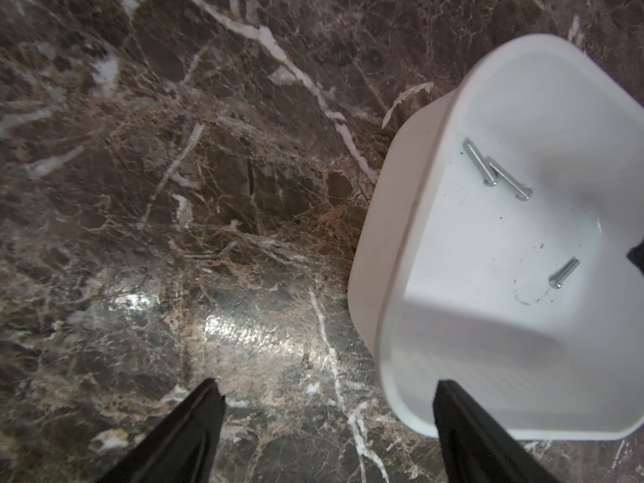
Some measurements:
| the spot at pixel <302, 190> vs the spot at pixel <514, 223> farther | the spot at pixel <514, 223> |
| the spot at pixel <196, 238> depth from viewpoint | 5.4 in |
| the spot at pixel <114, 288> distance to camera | 5.2 in |
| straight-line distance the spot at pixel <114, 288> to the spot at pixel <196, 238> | 1.7 in |
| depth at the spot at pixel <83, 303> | 5.1 in |
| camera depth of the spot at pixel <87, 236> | 4.9 in |
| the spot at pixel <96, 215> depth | 4.9 in |
